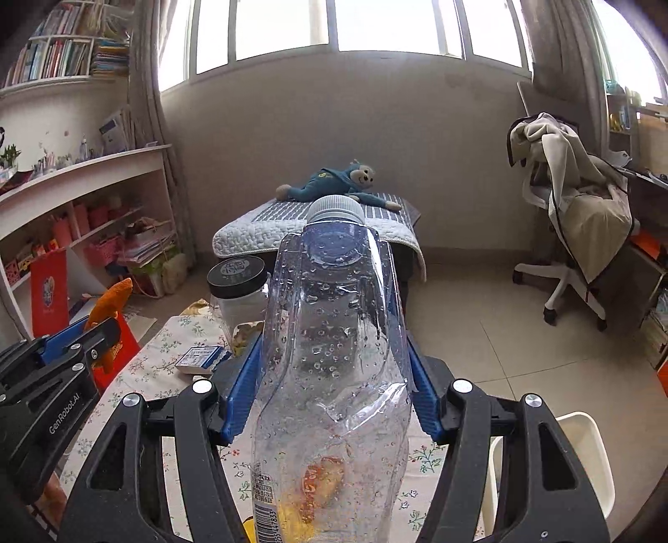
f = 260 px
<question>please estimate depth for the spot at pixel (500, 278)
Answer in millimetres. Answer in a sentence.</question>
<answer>From where the picture was taken, the spot at pixel (500, 278) is about 1078 mm away.</answer>
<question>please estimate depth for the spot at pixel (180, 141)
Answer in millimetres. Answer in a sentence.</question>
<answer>From where the picture was taken, the spot at pixel (180, 141) is about 1067 mm away.</answer>
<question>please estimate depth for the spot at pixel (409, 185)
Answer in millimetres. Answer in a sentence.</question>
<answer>From where the picture was taken, the spot at pixel (409, 185) is about 1106 mm away.</answer>
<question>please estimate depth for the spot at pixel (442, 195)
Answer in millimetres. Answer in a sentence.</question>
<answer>From where the picture was taken, the spot at pixel (442, 195) is about 1105 mm away.</answer>
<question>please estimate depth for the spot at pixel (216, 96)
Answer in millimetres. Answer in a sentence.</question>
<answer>From where the picture was taken, the spot at pixel (216, 96) is about 955 mm away.</answer>
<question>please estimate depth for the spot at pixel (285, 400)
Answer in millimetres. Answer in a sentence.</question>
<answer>From where the picture was taken, the spot at pixel (285, 400) is about 83 mm away.</answer>
